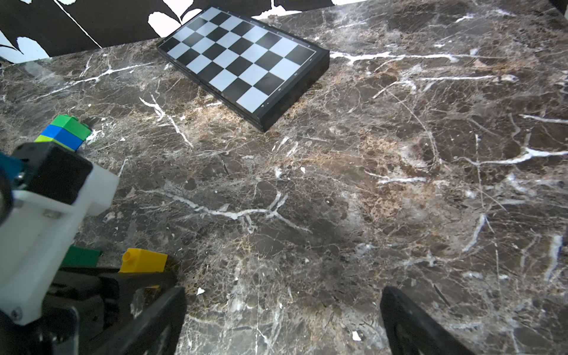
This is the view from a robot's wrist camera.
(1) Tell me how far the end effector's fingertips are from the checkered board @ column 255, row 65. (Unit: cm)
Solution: 28.9 centimeters.
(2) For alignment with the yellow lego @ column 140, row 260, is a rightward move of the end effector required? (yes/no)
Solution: No.
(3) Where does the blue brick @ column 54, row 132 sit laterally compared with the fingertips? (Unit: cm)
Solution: 34.4 centimeters left.
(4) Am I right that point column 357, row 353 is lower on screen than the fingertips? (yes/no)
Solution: Yes.
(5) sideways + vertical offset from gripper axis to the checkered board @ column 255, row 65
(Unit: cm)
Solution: 4.0 centimeters left; 9.9 centimeters up.
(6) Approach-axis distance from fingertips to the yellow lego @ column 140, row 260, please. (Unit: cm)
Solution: 7.5 centimeters.
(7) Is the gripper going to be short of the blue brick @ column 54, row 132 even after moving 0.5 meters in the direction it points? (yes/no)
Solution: No.
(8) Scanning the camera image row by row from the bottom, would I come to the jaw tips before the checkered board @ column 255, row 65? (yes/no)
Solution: Yes.
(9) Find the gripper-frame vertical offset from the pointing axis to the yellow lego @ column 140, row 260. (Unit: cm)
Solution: 6.0 centimeters down.
